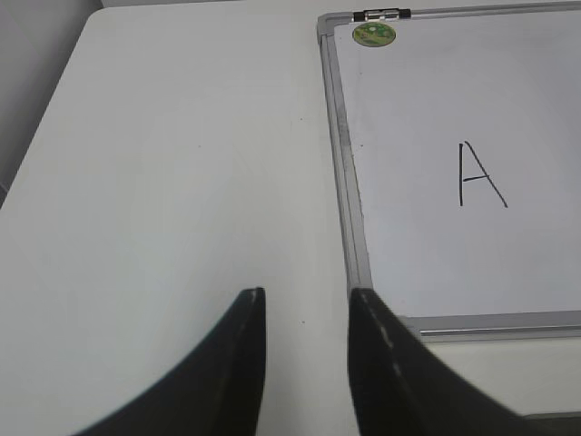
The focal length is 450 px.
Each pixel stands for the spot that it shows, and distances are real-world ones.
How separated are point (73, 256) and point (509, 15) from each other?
0.587 metres

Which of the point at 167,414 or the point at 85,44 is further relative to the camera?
the point at 85,44

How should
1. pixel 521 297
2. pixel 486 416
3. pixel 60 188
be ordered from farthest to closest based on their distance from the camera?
pixel 60 188 → pixel 521 297 → pixel 486 416

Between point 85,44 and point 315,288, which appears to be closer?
point 315,288

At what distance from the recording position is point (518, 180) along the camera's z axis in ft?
1.378

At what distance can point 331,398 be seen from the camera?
1.036 ft

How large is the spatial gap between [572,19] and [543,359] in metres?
0.460

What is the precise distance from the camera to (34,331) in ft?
1.182

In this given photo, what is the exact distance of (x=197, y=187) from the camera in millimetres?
443

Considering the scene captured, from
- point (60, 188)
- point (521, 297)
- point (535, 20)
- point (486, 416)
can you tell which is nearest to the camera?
point (486, 416)

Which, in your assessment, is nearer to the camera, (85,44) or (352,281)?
(352,281)

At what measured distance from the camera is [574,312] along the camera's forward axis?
1.115 ft

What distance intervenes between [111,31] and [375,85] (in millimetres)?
379

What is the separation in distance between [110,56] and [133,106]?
11.5 cm

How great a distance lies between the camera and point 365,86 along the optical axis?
518mm

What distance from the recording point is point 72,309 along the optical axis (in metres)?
0.370

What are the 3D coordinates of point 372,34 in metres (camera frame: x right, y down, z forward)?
(0.106, -0.217, 0.579)

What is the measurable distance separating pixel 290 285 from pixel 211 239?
87mm

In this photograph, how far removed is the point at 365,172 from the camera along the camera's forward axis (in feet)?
1.439

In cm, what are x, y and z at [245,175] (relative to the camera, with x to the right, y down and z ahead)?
(-4.5, -2.8, 44.8)

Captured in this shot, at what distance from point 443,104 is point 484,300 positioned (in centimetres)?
23.2

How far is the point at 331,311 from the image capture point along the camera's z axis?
354mm

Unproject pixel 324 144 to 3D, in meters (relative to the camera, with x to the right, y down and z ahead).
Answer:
(0.035, -0.061, 0.466)
